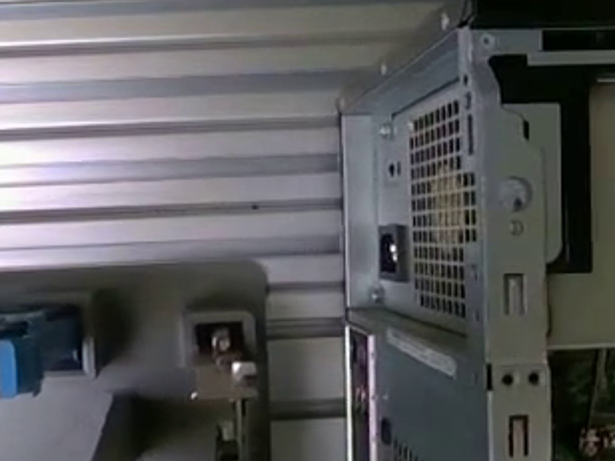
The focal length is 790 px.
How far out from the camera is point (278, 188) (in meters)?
0.382

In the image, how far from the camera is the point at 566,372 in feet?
1.274

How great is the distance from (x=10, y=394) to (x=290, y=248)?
196 mm

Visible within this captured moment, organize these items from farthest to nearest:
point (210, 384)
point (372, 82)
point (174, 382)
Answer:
point (174, 382), point (372, 82), point (210, 384)

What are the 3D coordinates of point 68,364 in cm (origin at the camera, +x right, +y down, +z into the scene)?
(-9.9, 5.6, 31.7)

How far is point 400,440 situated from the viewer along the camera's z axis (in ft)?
0.977

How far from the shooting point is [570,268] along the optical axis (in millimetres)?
226

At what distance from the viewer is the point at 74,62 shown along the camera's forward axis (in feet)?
1.201

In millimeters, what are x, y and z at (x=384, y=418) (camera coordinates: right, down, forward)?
(29, 74, 318)

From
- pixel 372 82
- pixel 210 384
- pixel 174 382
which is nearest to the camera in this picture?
pixel 210 384

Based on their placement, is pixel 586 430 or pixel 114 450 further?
pixel 586 430

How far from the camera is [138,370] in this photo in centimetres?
36.2

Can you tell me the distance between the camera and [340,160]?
0.382m

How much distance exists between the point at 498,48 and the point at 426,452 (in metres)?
0.131

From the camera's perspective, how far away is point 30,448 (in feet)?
1.155

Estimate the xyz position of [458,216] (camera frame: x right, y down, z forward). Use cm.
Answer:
(4.9, -0.4, 27.4)

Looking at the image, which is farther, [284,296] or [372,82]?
[284,296]

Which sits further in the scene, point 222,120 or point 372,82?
point 222,120

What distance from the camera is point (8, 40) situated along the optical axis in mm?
361

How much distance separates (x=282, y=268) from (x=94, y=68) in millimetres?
131

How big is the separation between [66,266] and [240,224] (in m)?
0.085

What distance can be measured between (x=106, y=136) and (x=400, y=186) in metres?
0.139

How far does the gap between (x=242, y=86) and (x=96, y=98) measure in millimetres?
70
